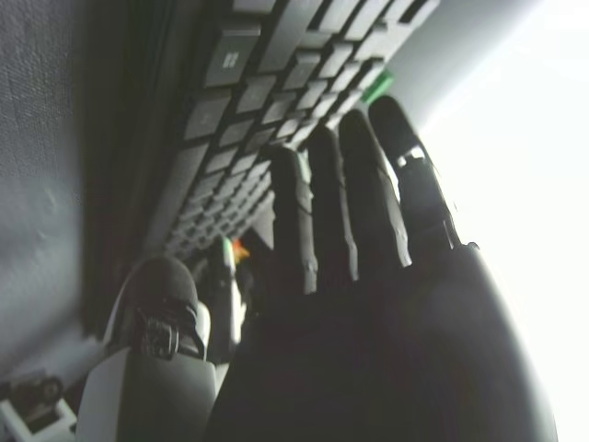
If I'm looking through this camera, how far away is the spot at pixel [98, 114]? Reply in plain English.
It's roughly 9.6 cm from the lens.

Find the depth of the spot at pixel [92, 144]. Reply in plain English.
About 10.4 cm.

Does the spot at pixel [94, 118] fall at a range of less than 20 cm from the camera? Yes or no?
Yes

From the viewpoint of this shot, is the spot at pixel [62, 228] under 20 cm away? Yes or no?
Yes

How far is the spot at pixel [166, 180] from me, looking through this camera? Reply in plain English.
Its depth is about 12.1 cm.

Tell me how far into the scene the spot at pixel [90, 162] sits, measured from the camera. Reply in plain English.
Roughly 11.0 cm from the viewpoint.

